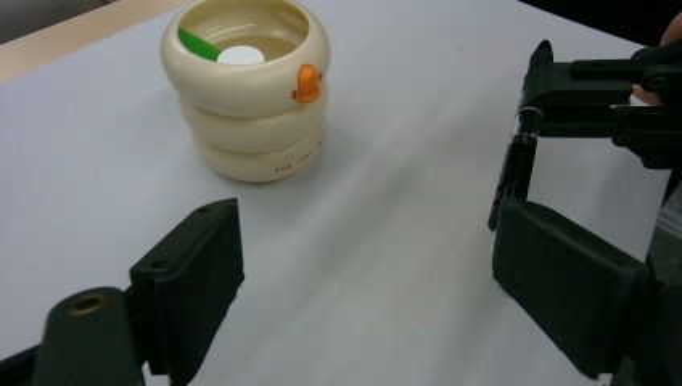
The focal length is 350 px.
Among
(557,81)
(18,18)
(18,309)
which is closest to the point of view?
(557,81)

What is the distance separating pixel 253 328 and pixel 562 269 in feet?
0.570

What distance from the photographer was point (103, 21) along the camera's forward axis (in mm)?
401

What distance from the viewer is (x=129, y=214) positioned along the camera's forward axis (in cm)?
23.9

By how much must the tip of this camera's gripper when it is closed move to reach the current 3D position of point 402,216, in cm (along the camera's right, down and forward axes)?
(3.6, 1.1, 14.2)

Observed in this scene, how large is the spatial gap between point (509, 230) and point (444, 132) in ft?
0.754

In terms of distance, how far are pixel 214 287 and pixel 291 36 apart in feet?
0.672

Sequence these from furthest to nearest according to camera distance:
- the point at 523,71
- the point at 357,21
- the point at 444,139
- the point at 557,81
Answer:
the point at 357,21, the point at 523,71, the point at 444,139, the point at 557,81

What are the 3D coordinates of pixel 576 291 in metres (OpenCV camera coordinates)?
(0.049, 0.021, 0.072)

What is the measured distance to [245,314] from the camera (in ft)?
0.681

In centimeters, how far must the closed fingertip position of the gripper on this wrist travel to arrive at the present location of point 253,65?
11.9

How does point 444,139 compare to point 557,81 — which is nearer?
point 557,81

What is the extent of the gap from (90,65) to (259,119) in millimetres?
234

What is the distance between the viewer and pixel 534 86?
162 millimetres

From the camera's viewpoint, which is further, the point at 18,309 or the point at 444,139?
the point at 444,139

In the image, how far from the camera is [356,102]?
322mm

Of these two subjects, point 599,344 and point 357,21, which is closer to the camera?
point 599,344

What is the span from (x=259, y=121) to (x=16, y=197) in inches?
7.33

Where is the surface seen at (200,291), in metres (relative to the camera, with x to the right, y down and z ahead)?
(-0.029, 0.021, 0.073)

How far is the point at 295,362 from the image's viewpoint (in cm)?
19.4

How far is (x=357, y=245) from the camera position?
0.239 metres

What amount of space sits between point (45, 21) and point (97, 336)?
201.4 centimetres

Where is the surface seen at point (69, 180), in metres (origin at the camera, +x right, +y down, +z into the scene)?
(-0.197, -0.008, 0.252)

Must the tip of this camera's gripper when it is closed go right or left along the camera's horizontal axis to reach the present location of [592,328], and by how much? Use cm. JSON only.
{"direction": "right", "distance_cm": 3.9}

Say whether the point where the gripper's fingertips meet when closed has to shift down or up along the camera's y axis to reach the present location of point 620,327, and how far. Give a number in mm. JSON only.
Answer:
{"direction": "down", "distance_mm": 18}

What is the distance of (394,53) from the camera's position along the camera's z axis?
37.0 centimetres

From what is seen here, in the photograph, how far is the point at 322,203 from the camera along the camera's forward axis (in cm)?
25.7
